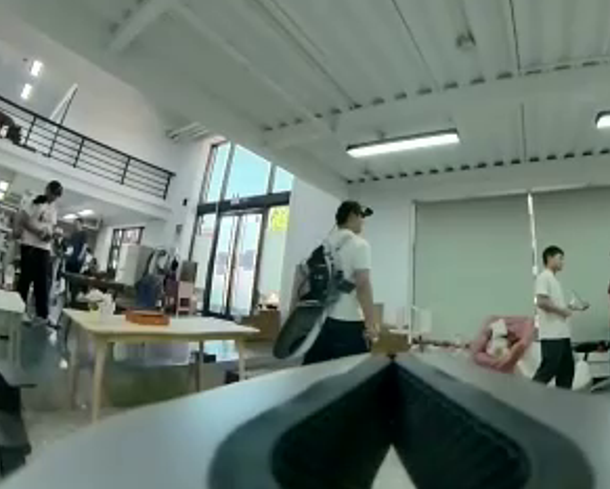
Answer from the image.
Input: From this vantage point, how far off is point (x=277, y=38)?
Output: Roughly 1.99 m.
Input: Depth reading at point (x=562, y=217)?
Output: Point (x=562, y=217) sits about 3.02 m away.
Input: How much distance lies between point (x=587, y=181) and point (x=166, y=122), point to point?
Output: They're about 6.60 m apart.
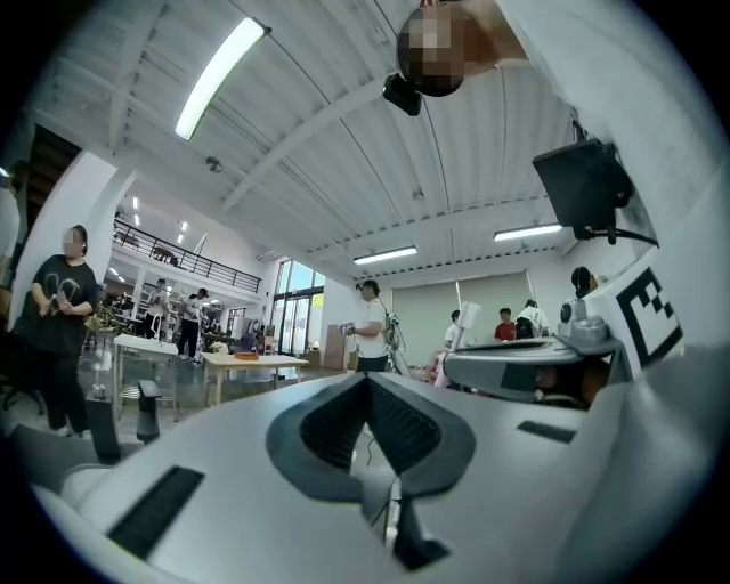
Input: From this vantage point, how far off is point (x=330, y=314)?
Output: Roughly 4.75 m.
Input: Depth reading at point (x=283, y=363)?
Output: Point (x=283, y=363) sits about 1.99 m away.
Input: How much distance lies between point (x=410, y=215) and point (x=507, y=241), point to point?
Output: They're about 2.09 m apart.
